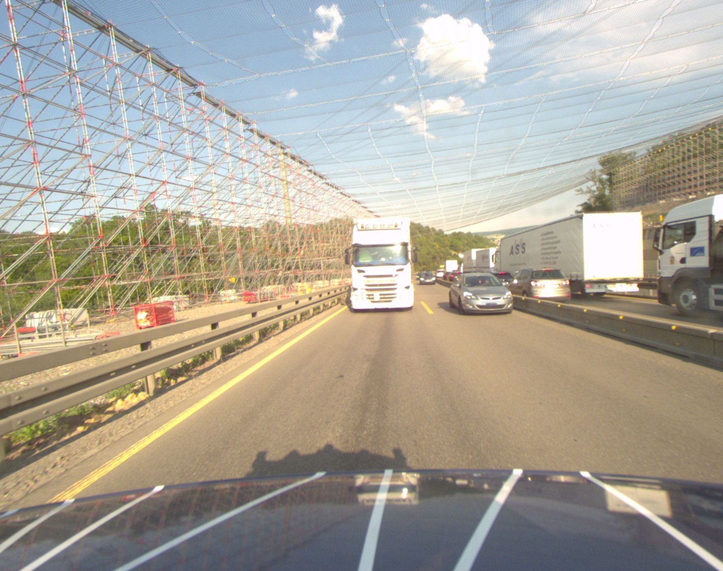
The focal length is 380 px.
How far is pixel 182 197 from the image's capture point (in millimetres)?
27557

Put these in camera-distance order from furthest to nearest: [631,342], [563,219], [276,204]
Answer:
[276,204] → [563,219] → [631,342]

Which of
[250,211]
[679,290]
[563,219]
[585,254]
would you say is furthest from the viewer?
[250,211]

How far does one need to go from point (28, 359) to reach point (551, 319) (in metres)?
14.5

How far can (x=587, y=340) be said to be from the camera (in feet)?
27.0

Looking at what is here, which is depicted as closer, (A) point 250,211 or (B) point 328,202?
(A) point 250,211

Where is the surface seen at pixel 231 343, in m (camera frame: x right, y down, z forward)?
(-2.38, 1.06, 7.29)

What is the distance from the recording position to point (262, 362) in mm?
7721

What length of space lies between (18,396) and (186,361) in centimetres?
222

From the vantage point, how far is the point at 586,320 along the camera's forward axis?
8963 mm

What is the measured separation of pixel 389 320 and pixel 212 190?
28.1m

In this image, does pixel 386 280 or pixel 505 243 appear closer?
pixel 386 280

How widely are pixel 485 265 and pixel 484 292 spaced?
2589 cm

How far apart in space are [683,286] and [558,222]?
8712mm

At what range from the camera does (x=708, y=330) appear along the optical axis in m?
8.67

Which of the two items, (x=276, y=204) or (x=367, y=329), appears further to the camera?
(x=276, y=204)

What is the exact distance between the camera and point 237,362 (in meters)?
7.77

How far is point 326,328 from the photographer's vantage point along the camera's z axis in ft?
39.8

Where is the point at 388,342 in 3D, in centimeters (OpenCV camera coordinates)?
(68, 137, 915)

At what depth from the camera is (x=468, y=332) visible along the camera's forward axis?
10104mm

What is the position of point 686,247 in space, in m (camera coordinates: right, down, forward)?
(9.33, -1.10, 10.25)

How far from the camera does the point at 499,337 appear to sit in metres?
9.00

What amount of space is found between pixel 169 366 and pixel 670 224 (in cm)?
1350
